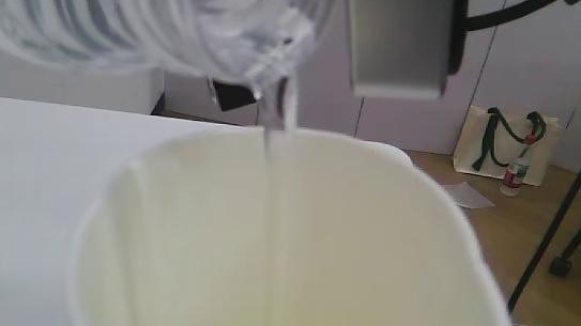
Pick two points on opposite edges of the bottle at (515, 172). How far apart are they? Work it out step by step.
Real span ≈ 23.4 cm
Endpoints: (507, 194), (531, 135)
Span in pixels = √((531 - 507)² + (194 - 135)²) = 64 px
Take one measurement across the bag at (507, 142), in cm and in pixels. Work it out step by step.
Real span ≈ 23.6 cm
Endpoints: (501, 178), (512, 115)
Span in pixels = √((512 - 501)² + (178 - 115)²) = 64 px
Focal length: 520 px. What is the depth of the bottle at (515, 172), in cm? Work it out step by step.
Depth = focal length × real span / span in pixels = 520 × 23.4 / 64 = 190.1 cm
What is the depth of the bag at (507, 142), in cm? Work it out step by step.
Depth = focal length × real span / span in pixels = 520 × 23.6 / 64 = 191.8 cm
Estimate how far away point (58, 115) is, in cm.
47.6
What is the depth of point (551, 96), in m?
1.995
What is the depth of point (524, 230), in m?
1.713
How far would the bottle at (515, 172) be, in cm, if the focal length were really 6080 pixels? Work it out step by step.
Depth = focal length × real span / span in pixels = 6080 × 23.4 / 64 = 2223.0 cm
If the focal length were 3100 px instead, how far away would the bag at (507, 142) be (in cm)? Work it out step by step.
Depth = focal length × real span / span in pixels = 3100 × 23.6 / 64 = 1143.1 cm
